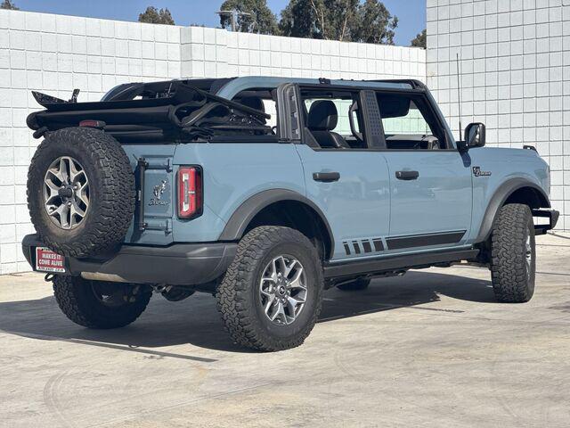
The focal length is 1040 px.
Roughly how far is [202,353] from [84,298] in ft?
4.71

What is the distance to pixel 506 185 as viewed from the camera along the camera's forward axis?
928 centimetres

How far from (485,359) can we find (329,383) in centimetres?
122

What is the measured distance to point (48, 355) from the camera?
24.1 feet

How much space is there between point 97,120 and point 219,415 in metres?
2.77

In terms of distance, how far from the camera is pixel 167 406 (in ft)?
18.6

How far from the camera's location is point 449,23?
17.8 metres

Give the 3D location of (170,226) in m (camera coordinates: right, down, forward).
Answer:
(-0.76, 0.09, 6.91)

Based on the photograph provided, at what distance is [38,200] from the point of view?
7133 millimetres

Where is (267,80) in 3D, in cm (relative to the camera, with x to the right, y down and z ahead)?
(-13, -101, 791)

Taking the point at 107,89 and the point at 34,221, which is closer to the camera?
the point at 34,221

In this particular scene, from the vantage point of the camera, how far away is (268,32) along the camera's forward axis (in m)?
58.2

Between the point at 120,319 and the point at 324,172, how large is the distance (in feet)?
7.17

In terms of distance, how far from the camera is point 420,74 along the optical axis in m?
17.9

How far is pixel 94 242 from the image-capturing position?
6.80m

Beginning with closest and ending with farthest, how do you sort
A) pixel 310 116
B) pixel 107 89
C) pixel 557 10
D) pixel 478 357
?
pixel 478 357 < pixel 310 116 < pixel 107 89 < pixel 557 10

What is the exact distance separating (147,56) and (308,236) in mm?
6765

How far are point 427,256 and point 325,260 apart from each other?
113 centimetres

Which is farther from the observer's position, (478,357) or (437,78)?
(437,78)

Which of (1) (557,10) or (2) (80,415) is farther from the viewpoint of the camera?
(1) (557,10)

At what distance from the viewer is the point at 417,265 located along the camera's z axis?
8.47m

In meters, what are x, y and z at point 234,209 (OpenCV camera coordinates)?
(-0.34, -0.03, 6.96)

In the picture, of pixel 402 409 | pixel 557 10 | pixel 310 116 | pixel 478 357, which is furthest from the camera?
pixel 557 10
